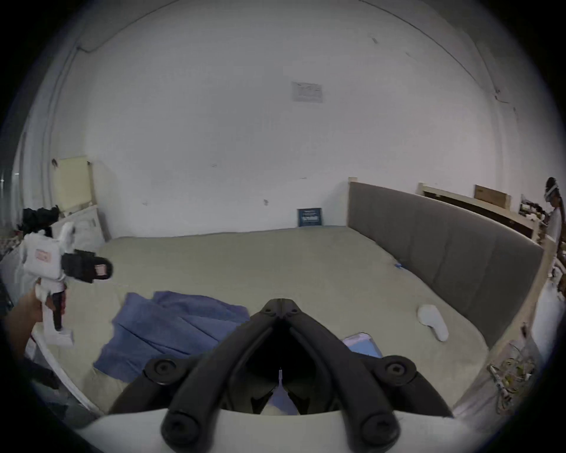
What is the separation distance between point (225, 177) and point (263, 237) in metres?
0.48

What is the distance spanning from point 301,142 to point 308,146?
0.194 ft

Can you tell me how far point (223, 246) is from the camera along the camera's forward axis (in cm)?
90.8

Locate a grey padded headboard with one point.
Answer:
[444,254]

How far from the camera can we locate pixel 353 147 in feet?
3.55

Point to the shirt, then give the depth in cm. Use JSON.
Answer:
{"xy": [171, 331], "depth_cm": 34.5}

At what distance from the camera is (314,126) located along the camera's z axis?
3.324 feet

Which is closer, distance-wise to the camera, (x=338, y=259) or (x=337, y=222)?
(x=338, y=259)

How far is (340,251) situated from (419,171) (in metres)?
1.27

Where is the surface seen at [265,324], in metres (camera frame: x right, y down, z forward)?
(-0.009, 0.051, 0.077)

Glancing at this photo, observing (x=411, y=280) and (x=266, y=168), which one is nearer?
(x=411, y=280)

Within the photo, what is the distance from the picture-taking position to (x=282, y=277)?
613 mm

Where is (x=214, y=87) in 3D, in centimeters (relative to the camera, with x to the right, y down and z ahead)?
(-48.3, -97.4, 84.1)

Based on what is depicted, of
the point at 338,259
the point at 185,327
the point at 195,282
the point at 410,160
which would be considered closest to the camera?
the point at 185,327

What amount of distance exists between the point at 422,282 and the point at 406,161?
1.21 m

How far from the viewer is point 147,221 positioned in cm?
108.2

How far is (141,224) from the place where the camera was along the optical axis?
42.62 inches

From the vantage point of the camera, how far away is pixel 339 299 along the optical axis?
47.4 centimetres

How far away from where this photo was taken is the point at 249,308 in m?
0.46
